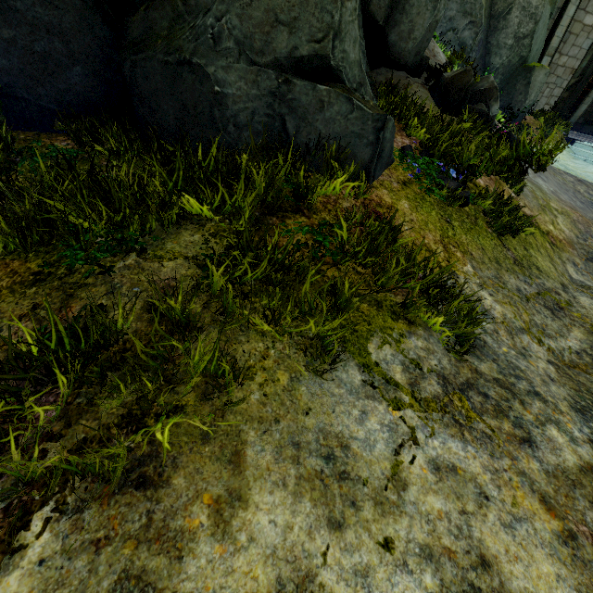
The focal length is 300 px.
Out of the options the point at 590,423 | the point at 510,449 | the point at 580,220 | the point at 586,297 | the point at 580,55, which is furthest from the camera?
the point at 580,55

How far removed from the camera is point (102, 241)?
2.08m

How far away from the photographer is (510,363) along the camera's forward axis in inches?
96.7

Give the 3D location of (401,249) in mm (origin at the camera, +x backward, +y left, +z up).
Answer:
(-2754, -977, 435)

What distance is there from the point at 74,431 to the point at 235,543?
84cm

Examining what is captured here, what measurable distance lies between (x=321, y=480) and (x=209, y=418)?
1.91 ft

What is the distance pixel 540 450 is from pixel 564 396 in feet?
3.07

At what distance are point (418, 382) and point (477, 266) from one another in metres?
2.33

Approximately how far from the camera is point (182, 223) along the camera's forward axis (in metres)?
2.47

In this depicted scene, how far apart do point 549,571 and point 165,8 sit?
5049mm

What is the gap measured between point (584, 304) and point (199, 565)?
5.24 meters

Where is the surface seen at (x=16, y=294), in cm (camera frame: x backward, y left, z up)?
(-182, 172, 1)

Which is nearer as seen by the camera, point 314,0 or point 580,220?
point 314,0

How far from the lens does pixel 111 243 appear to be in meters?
2.22

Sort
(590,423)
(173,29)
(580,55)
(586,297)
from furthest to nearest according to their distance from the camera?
(580,55)
(586,297)
(173,29)
(590,423)

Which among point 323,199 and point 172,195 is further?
point 323,199

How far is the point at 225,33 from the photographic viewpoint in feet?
9.19

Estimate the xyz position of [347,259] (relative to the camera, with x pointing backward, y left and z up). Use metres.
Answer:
(-2.43, -0.42, 0.30)

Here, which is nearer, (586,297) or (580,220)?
(586,297)

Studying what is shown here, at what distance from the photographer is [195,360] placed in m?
1.55

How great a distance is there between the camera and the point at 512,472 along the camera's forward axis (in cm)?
162

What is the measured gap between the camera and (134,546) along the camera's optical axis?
1.08 meters

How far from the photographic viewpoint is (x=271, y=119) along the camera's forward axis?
3266 mm
